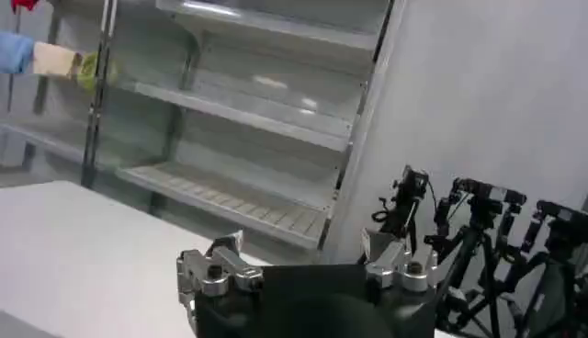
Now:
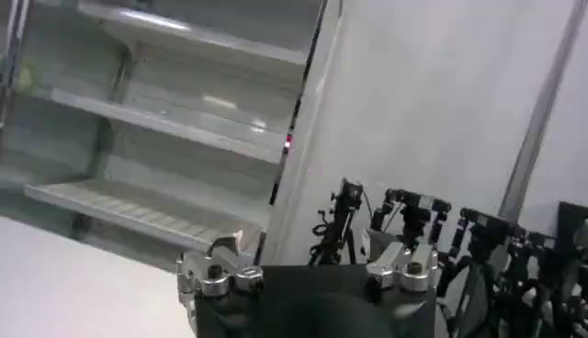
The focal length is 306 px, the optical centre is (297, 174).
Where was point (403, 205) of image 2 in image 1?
[471, 195]
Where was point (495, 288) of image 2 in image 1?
[576, 289]
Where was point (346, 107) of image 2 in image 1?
[410, 91]
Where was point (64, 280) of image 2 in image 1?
[163, 258]
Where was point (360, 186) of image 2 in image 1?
[425, 175]
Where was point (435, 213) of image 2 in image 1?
[507, 205]
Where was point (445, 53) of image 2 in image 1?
[527, 27]
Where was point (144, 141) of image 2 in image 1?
[211, 127]
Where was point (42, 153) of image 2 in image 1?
[127, 139]
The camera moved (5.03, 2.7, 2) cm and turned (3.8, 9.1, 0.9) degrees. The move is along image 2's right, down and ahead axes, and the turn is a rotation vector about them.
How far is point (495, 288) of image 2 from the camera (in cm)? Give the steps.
Match in image 1: (576, 289)
Lens distortion: small
Without the rotation = (576, 289) rotated by (-3.8, -9.1, -0.9) degrees = (505, 294)
Disparity in x = 505 - 495 = 10 px
Pixels from centre = 505 - 297 = 208 px
Depth = (focal length × move right - pixels from centre × move ahead) / disparity = (306 × 5.03 - 208 × 2) / 10 = (1539.18 - 416) / 10 = 1123.18 / 10 = 112.3 cm
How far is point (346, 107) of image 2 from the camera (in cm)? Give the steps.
Match in image 1: (410, 91)
Lens distortion: small
Without the rotation = (410, 91) rotated by (-3.8, -9.1, -0.9) degrees = (355, 114)
Disparity in x = 355 - 346 = 9 px, too small to triangulate
Depth by eye ≈ 153.2 cm
